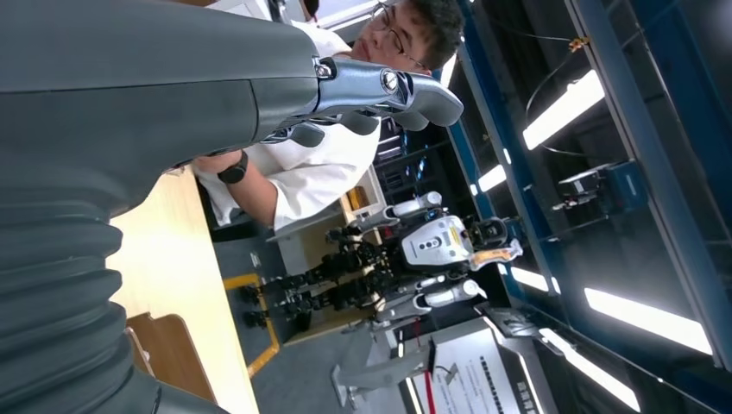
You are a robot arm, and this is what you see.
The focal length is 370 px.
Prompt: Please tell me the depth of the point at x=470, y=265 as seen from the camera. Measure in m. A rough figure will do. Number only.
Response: 2.4

